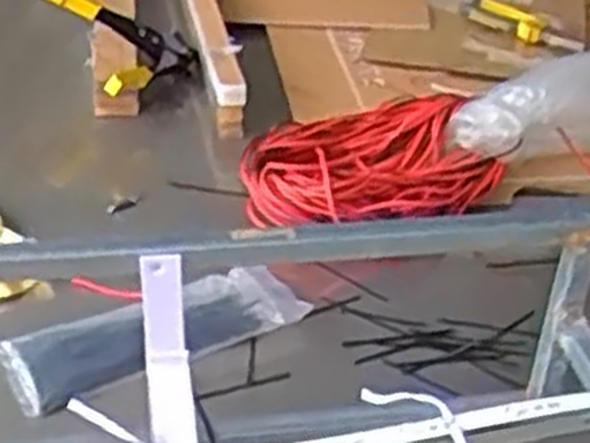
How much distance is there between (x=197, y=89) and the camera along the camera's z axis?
141.6 centimetres

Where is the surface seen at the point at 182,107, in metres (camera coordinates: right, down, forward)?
(-0.149, -0.151, 1.426)

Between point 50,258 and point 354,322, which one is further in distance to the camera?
point 354,322

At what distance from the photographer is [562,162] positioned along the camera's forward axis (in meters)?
1.265

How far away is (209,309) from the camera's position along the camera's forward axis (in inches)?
39.47

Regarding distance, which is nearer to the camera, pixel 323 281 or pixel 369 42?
pixel 323 281

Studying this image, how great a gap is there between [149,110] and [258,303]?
0.511 m

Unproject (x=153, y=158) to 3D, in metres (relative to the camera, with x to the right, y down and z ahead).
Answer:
(-0.180, -0.079, 1.362)

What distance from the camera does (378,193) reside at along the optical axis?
1.140 meters

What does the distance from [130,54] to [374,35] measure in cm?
39.3

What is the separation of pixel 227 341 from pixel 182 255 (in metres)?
0.257

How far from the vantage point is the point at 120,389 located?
2.963 feet

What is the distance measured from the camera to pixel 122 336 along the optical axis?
3.146ft

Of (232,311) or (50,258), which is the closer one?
(50,258)

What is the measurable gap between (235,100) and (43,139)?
0.294 m

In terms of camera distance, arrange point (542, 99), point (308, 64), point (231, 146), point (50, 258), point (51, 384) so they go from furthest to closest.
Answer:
point (308, 64), point (231, 146), point (542, 99), point (51, 384), point (50, 258)

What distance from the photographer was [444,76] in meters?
1.484

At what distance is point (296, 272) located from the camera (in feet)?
3.573

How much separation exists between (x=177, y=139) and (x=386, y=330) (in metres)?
0.483

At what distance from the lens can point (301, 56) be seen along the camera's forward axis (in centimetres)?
159.9

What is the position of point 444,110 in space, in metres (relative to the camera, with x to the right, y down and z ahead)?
(0.170, -0.126, 1.211)

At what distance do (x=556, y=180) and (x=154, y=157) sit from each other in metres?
0.501

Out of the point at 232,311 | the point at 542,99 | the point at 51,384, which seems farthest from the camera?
the point at 542,99
